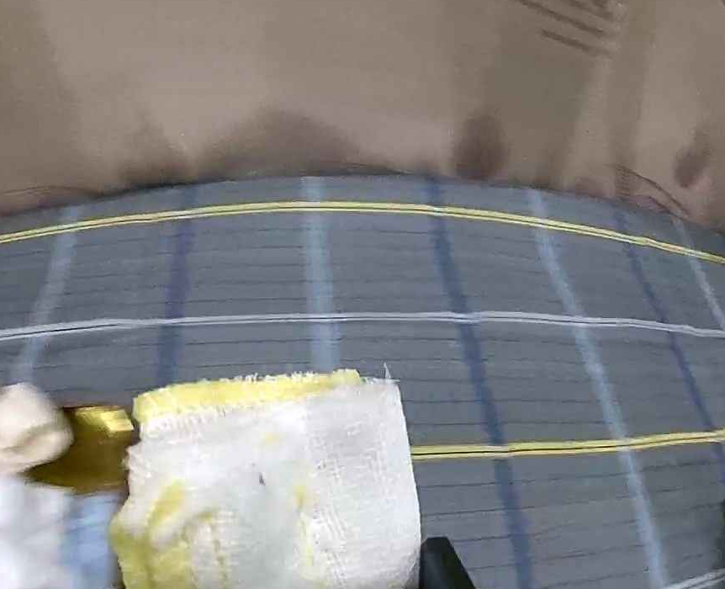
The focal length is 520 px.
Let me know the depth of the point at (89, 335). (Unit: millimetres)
It's 326 mm away.

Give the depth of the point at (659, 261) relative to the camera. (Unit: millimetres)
479 mm from the camera.

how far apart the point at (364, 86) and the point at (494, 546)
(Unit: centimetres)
It comes to 34.4 cm.

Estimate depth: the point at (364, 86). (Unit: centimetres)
It's 39.6 cm away.

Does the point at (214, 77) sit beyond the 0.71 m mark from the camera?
No.

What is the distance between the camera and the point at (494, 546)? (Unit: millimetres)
The point at (494, 546) sits about 264 mm away.

